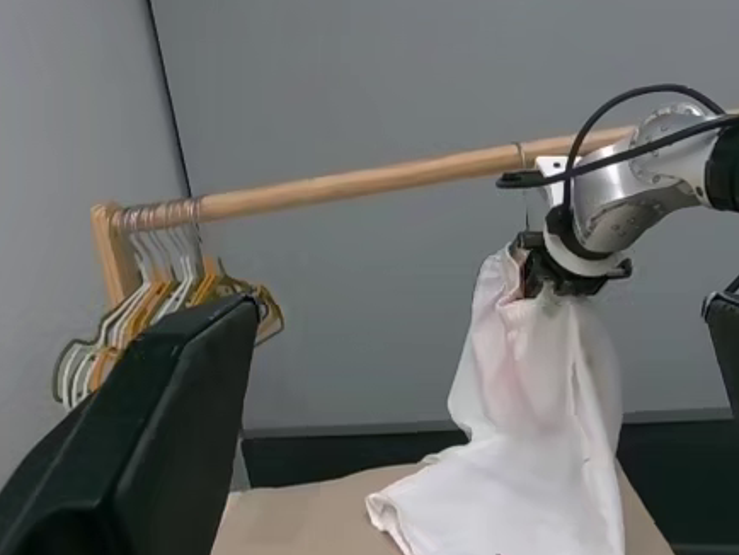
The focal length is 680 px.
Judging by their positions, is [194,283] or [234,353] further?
[194,283]

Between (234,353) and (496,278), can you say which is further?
(496,278)

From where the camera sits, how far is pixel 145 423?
0.223 feet

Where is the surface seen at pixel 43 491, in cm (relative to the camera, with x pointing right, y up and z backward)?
(-3.0, -2.0, -6.3)

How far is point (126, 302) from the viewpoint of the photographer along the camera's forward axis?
2.453ft

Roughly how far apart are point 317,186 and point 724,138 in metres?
0.43

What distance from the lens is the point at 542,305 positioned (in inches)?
23.25

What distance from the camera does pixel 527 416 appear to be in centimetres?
64.4

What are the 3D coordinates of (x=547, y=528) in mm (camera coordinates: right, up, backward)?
(150, -213, -553)

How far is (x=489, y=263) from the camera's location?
2.121 feet

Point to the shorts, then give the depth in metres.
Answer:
(528, 480), 0.635 metres

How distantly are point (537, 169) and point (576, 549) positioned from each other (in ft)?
1.00

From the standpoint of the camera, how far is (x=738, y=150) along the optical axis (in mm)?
372

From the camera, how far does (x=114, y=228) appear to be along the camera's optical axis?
2.458 feet

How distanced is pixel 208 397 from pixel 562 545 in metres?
0.52

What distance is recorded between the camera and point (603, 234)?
0.48 meters

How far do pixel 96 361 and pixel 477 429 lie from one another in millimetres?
390
